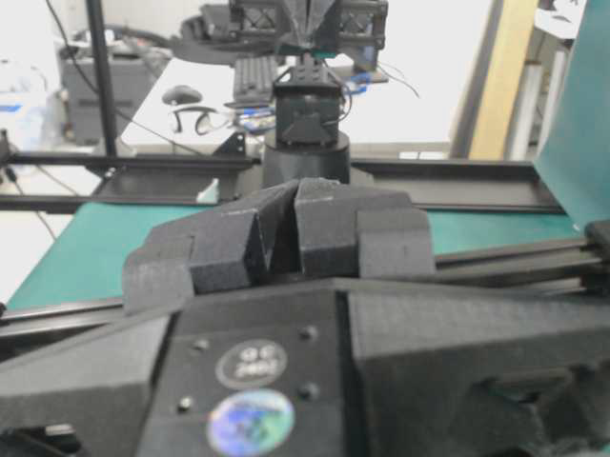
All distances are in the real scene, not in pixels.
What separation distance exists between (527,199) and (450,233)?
0.615 feet

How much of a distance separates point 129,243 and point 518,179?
23.94 inches

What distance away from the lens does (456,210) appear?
0.860 meters

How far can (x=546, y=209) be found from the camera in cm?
87.6

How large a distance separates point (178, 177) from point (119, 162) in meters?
0.091

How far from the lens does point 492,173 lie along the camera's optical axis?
3.207 ft

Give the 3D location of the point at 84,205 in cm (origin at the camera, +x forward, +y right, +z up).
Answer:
(79.1, -27.7, 4.1)

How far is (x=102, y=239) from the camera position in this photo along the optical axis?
2.361 ft

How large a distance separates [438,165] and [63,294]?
591 millimetres

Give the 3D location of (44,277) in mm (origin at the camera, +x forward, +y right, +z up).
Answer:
(645, -268, -42)

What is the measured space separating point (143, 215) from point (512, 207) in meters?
0.506

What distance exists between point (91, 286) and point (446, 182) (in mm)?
549

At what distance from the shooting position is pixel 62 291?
626mm

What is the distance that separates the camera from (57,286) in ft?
2.079

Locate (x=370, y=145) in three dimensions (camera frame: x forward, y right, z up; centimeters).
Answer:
(108.6, 12.1, 16.2)

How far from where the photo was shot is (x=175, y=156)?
91.6cm

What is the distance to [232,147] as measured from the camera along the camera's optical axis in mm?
978

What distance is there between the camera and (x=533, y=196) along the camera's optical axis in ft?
3.030
